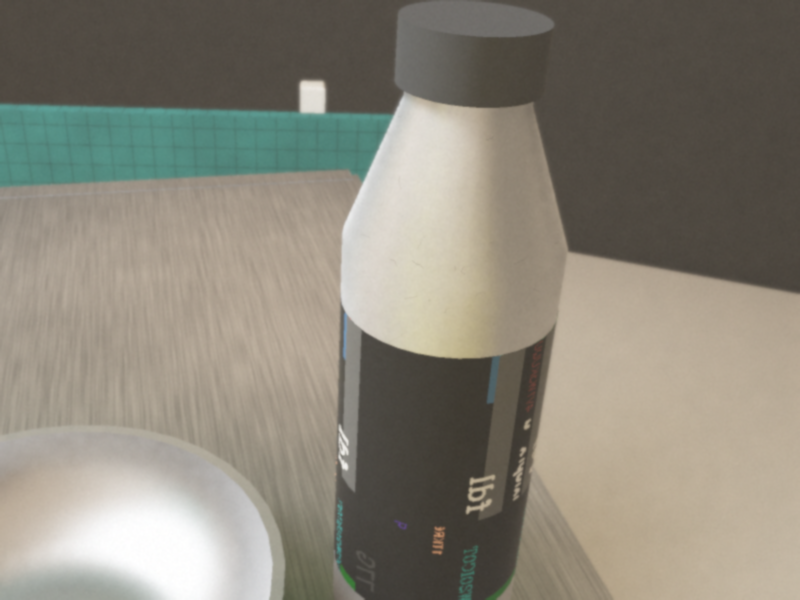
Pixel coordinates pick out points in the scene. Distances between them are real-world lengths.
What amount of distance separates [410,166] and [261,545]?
0.349ft

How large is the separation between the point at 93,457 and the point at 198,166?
0.85m

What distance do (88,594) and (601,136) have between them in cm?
318.7

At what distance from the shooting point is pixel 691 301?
3208 mm

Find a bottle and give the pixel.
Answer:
[447,313]

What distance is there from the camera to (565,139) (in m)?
3.29

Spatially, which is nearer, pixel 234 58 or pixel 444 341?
pixel 444 341

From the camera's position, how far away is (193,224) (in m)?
0.44

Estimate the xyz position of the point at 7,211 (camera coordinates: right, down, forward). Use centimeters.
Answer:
(-19.1, -4.3, 44.2)

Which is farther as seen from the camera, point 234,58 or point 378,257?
point 234,58

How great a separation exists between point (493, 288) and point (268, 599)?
0.293 feet

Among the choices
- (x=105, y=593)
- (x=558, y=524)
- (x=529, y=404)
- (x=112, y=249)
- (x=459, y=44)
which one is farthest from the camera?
(x=112, y=249)

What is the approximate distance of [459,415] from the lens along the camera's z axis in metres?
0.19

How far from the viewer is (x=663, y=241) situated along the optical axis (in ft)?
11.03

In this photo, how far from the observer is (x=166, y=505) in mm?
251

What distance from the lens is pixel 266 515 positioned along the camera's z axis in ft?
0.75

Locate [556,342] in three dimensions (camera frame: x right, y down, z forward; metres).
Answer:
(0.503, 0.137, 2.920)

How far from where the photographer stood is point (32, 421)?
0.30 metres
